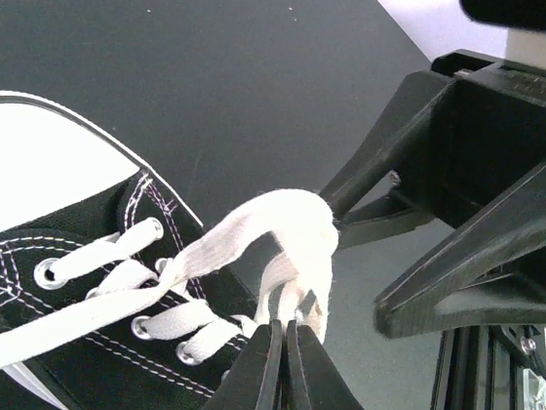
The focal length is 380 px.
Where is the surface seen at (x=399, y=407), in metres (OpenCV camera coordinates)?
(0.076, 0.122, 0.225)

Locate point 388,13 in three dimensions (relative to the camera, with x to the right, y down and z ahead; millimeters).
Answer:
(162, -268, 534)

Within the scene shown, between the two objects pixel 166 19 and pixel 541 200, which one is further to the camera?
pixel 166 19

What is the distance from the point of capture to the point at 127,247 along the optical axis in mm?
134

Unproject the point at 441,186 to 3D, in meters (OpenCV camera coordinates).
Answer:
(0.072, -0.008, 0.161)

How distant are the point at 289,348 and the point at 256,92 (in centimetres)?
23.5

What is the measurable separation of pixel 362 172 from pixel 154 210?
83 millimetres

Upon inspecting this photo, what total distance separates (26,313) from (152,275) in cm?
3.8

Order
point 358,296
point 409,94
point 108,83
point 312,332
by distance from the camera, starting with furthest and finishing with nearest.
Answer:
1. point 358,296
2. point 108,83
3. point 409,94
4. point 312,332

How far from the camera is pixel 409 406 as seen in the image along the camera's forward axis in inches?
9.06

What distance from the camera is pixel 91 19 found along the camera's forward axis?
0.737ft

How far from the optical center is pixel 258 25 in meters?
0.325

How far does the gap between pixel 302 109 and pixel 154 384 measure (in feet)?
0.767

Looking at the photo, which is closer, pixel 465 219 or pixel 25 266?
pixel 25 266

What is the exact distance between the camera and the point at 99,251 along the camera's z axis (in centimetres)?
12.5

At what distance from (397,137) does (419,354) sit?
18.6 centimetres

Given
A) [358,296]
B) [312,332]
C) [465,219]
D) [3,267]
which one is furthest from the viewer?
[358,296]

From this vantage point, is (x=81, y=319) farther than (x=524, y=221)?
Yes

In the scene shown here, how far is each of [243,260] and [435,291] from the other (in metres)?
0.125

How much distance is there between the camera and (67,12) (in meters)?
0.217

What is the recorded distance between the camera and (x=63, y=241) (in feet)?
0.400

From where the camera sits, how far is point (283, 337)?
0.086 metres

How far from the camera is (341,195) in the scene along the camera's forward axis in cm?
12.9
